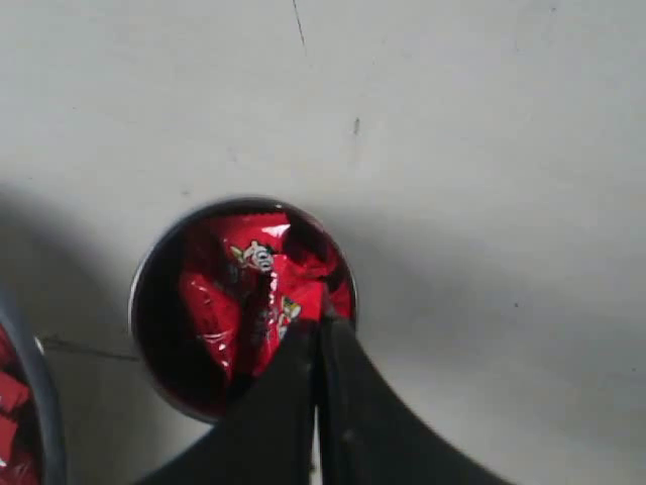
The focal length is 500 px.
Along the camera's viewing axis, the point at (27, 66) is twenty centimetres out.
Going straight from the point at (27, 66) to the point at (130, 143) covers five centimetres.
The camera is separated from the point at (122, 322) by twenty-one centimetres.
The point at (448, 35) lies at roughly twenty-four centimetres from the camera.
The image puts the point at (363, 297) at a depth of twenty-three centimetres.
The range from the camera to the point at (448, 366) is twenty-four centimetres.
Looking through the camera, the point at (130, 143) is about twenty-one centimetres away.
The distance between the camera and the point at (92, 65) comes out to twenty-one centimetres.
